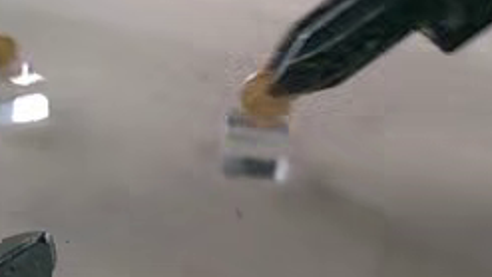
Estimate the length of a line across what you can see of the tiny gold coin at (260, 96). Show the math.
True size ≈ 2.2 cm
Opposite edges: (248, 82), (280, 120)
Apparent size = √((280 − 248)² + (120 − 82)²) = 50 px
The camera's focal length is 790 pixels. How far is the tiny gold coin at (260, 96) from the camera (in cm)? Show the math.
Distance from the camera = focal length × true size / apparent size = 790 × 2.2 / 50 = 34.8 cm
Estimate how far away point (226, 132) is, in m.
0.341
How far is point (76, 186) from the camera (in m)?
0.313
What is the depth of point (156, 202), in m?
0.313
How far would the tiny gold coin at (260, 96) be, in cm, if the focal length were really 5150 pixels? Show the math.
Distance from the camera = focal length × true size / apparent size = 5150 × 2.2 / 50 = 226.6 cm
